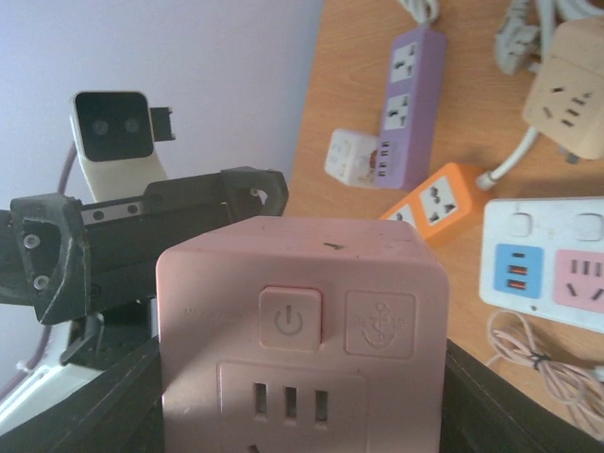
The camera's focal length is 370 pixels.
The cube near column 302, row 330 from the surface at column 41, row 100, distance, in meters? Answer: That's roughly 0.66 m.
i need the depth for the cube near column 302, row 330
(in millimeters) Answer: The depth is 71 mm.
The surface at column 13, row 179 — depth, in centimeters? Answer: 58 cm or so.
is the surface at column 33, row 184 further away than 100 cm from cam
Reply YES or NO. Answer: NO
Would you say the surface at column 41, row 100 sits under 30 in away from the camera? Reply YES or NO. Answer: YES
